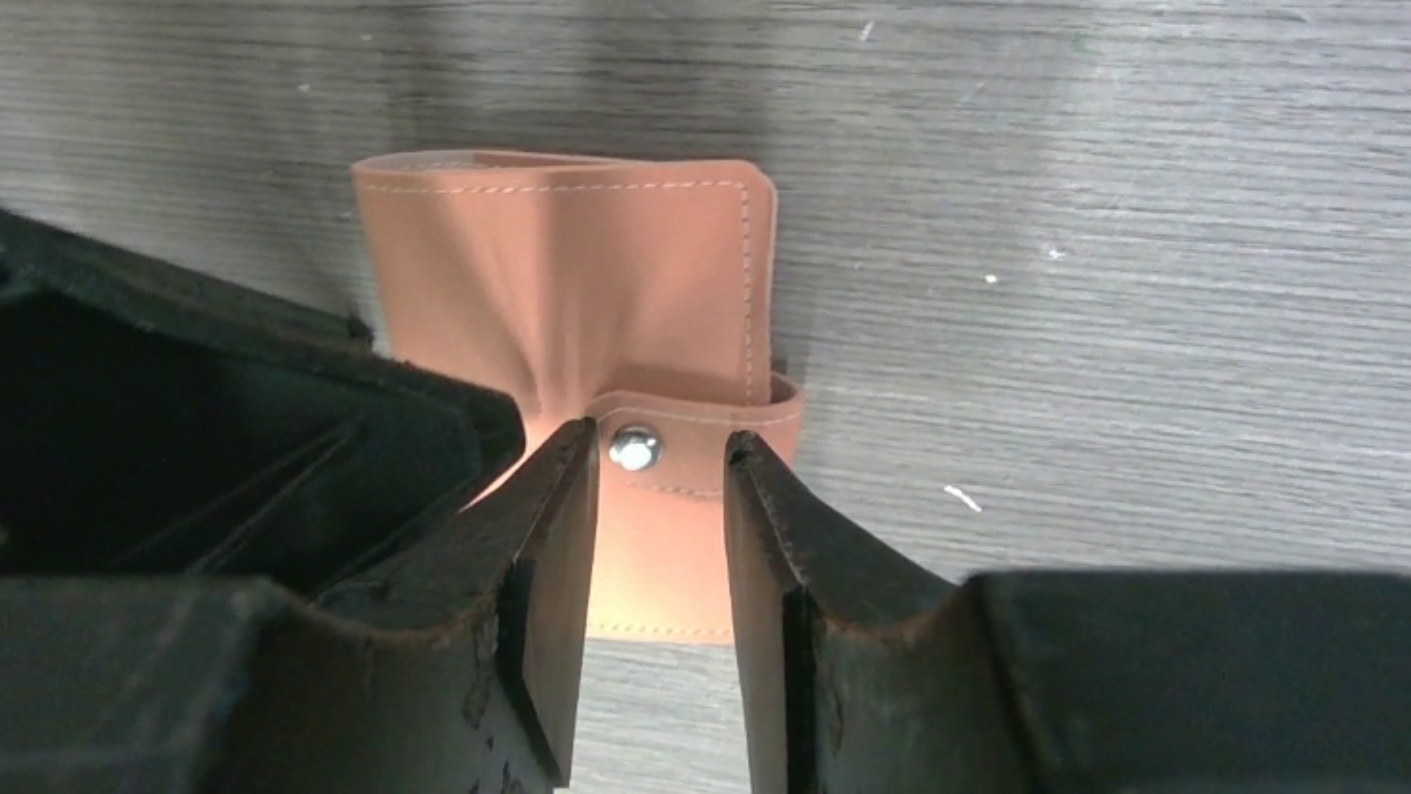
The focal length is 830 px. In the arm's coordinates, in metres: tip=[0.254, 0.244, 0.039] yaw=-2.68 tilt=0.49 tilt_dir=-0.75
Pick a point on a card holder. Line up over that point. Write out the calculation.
Card holder: pixel (574, 269)
Spot straight below the gripper: (660, 437)
Gap right in the picture ≈ -0.015 m
Gap up in the picture ≈ 0.031 m
Picture right, in the arm's axes = (cos(yaw), sin(yaw)) = (cos(-2.68), sin(-2.68)) = (-0.895, -0.445)
Picture up, in the arm's axes = (-sin(yaw), cos(yaw)) = (0.445, -0.895)
Move = gap right × picture right + gap up × picture up = -0.015 × (-0.895, -0.445) + 0.031 × (0.445, -0.895) = (0.027, -0.021) m
Goal = tip + move = (0.254, 0.244) + (0.027, -0.021) = (0.281, 0.223) m
Length of the move = √(0.027² + (-0.021)²) = 0.034 m
Lined up already (within 0.02 m)? 0.034 ≥ 0.02, so no
